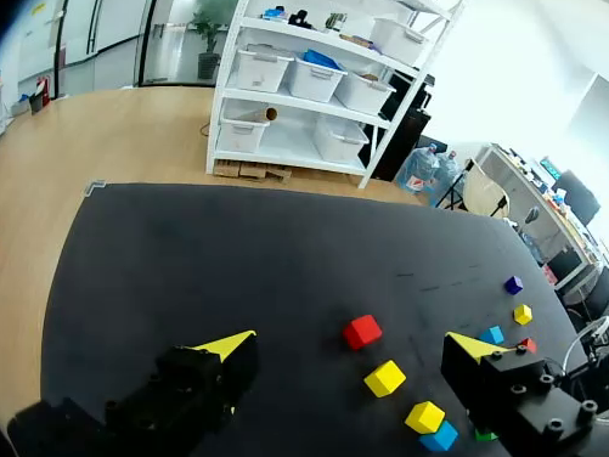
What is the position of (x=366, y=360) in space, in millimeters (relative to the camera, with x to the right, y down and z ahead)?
(70, 158, 271)

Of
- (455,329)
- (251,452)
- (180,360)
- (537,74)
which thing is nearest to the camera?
(180,360)

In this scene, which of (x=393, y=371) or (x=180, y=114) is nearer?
(x=393, y=371)

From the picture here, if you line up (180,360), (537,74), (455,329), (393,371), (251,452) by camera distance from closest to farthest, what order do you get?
(180,360) → (251,452) → (393,371) → (455,329) → (537,74)

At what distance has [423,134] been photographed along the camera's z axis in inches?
87.22

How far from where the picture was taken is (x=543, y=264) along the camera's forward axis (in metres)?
1.473

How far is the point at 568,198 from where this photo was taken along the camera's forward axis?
154.4cm

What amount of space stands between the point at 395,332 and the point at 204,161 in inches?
64.39

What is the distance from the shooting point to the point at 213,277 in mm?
296

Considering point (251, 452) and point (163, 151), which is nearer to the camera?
point (251, 452)

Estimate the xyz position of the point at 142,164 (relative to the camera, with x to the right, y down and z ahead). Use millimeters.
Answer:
(-1089, -425, 1418)

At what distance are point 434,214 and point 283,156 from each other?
117.1 cm

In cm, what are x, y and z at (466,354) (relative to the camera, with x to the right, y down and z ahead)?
(5.7, 4.6, 7.1)

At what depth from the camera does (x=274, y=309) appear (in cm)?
29.1

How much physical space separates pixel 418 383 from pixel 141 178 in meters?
1.678

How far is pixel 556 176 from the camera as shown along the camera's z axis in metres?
1.775

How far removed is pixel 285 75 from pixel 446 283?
55.85 inches

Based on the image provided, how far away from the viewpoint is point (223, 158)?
4.835ft

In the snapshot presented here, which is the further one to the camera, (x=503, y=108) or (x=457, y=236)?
(x=503, y=108)

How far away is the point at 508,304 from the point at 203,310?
581 mm

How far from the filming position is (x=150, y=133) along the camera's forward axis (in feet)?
5.445

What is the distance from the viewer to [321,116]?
1707 millimetres

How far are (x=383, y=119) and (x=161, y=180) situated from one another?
144.2 centimetres
